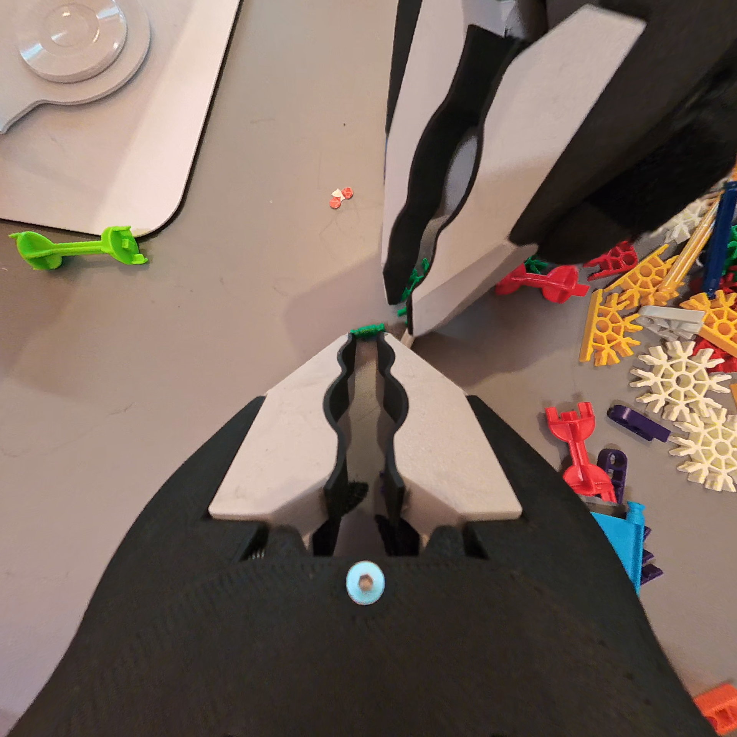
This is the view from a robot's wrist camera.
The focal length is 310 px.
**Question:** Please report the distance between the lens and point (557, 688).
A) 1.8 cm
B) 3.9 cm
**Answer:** B

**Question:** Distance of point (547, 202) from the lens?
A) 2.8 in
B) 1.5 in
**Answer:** A

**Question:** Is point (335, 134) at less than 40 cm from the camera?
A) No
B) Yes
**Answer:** B

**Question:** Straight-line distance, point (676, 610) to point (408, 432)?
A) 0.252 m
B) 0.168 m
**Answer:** B

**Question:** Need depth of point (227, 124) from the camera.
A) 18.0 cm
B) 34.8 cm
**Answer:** A

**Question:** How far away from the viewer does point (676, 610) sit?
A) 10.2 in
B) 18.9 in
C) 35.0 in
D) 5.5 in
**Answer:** D

